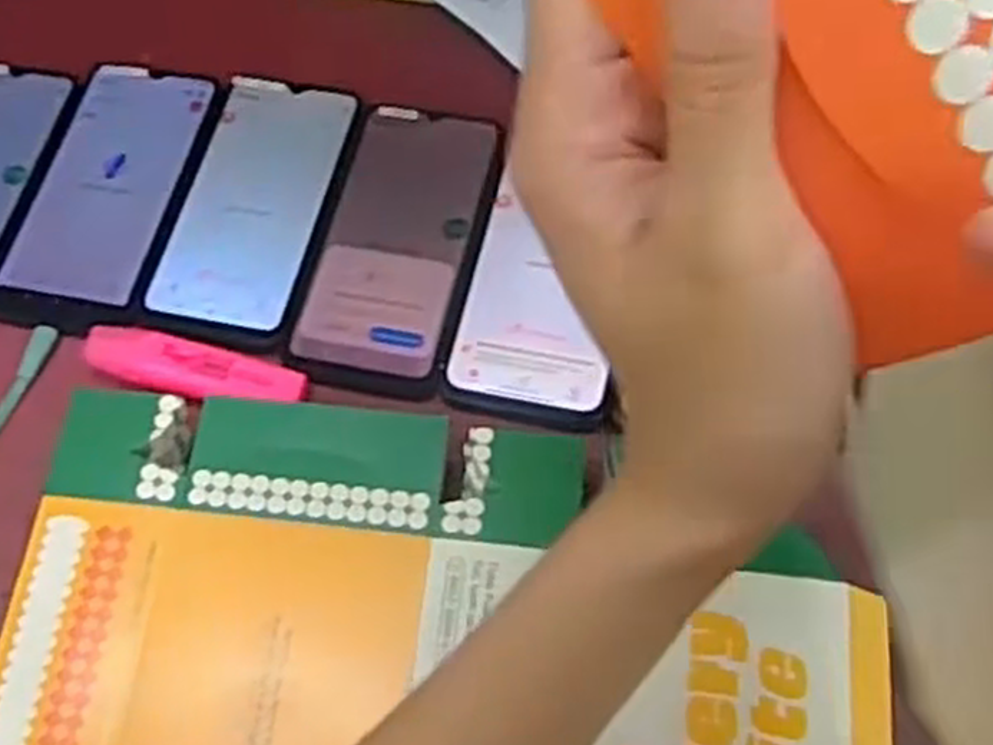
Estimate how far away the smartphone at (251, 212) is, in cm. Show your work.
Opposite edges: (293, 89), (205, 332)
Physical size parallel to the image plane ≈ 13.0 cm
Size in the image = √((293 − 205)² + (332 − 89)²) = 258 px
Focal length ≈ 1120 px
Distance = focal length × physical size ÷ size in the image = 1120 × 13.0 ÷ 258 = 56.4 cm
